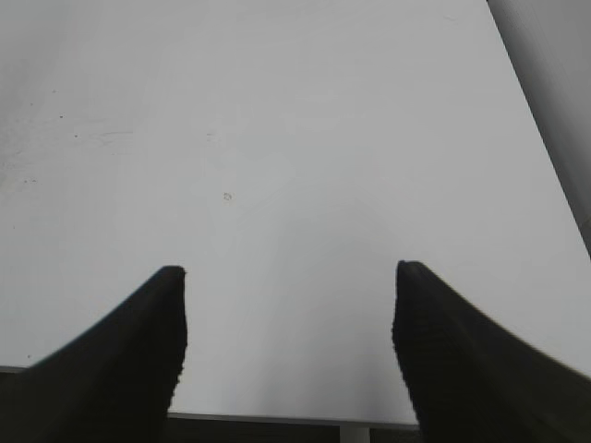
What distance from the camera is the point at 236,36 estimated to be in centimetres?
54.7

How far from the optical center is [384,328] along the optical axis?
0.339 metres

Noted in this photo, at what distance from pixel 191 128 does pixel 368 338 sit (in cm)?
26.4

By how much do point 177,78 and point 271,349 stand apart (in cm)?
31.7

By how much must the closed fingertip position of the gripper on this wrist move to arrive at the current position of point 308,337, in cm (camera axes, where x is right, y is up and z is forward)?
(0.9, -7.2, 21.2)

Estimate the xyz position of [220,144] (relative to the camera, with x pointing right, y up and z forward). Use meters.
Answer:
(-0.076, 0.059, 0.442)

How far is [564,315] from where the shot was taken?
1.154 feet

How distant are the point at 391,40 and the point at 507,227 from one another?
280 millimetres

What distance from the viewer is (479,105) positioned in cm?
49.2

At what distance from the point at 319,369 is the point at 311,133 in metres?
0.233

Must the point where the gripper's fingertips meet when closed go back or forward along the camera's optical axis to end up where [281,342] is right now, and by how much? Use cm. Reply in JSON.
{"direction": "forward", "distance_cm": 20.9}

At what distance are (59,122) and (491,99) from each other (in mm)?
451

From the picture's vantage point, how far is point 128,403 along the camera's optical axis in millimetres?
80

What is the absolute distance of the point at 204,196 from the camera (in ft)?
1.329

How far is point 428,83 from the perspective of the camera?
51.0cm

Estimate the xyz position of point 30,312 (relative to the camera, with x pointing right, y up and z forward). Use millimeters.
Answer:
(-196, -79, 335)

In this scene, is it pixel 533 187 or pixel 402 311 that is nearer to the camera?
pixel 402 311

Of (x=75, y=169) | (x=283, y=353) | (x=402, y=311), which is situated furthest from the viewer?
(x=75, y=169)

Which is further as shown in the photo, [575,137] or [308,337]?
[575,137]

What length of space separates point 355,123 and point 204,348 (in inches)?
10.53

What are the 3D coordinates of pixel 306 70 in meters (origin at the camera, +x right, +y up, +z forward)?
(0.010, 0.152, 0.515)

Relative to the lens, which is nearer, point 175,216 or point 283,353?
point 283,353

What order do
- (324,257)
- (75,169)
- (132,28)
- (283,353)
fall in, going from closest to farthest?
(283,353), (324,257), (75,169), (132,28)

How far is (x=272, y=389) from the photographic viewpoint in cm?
31.1

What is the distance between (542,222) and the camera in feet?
1.320

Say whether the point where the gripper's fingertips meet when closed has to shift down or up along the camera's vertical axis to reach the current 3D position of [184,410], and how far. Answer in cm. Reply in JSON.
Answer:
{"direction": "down", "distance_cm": 11.0}

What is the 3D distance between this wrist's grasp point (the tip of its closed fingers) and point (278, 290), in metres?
0.237
